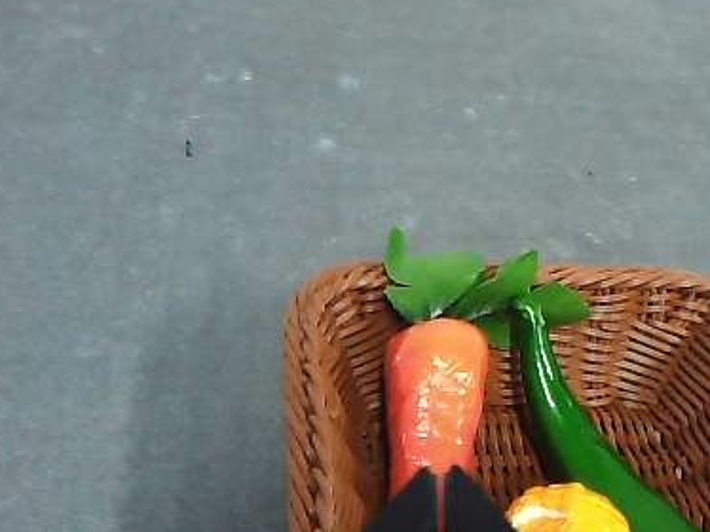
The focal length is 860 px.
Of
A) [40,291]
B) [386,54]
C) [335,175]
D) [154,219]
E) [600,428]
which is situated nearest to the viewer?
[600,428]

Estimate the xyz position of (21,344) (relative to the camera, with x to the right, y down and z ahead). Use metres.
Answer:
(-0.142, 0.034, 0.390)

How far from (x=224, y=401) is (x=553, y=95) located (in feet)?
1.108

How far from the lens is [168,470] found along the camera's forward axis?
34.8 cm

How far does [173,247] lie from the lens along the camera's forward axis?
44.3cm

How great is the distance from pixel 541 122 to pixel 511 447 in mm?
279

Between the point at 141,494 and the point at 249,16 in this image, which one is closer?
the point at 141,494

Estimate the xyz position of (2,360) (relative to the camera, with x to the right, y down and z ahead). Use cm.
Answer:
(-14.7, 4.0, 38.3)

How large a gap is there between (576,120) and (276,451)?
0.327 metres

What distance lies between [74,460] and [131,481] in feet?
0.079

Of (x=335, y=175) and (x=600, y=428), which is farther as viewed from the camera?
(x=335, y=175)

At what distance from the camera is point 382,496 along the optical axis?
0.328 m

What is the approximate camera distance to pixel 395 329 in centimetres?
34.8

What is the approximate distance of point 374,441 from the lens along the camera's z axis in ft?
1.125

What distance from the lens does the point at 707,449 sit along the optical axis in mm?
343

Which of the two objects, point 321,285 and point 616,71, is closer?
point 321,285

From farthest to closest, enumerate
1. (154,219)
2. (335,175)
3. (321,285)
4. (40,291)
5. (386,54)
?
(386,54)
(335,175)
(154,219)
(40,291)
(321,285)

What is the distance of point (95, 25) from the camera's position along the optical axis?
595 mm

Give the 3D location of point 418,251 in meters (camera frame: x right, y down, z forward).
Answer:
(0.034, -0.008, 0.457)

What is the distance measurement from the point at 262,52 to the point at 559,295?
0.331 meters

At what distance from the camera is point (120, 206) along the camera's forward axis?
0.463 m

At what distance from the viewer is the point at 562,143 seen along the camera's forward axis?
54.7 centimetres

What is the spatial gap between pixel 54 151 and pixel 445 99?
24.1 centimetres
